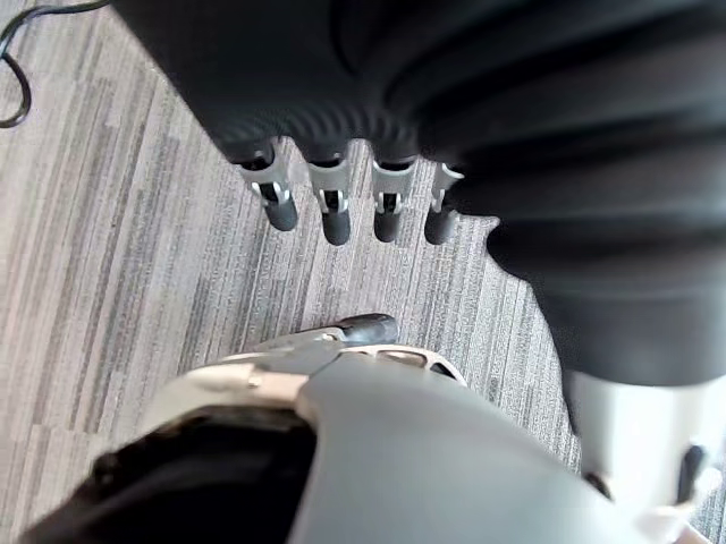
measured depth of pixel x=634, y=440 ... 3 in
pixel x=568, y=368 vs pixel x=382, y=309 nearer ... Pixel x=568, y=368
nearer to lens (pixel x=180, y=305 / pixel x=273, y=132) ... Pixel x=273, y=132
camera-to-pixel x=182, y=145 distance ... 23 in
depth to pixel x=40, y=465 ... 22 in
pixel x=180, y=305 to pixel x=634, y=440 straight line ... 25 in
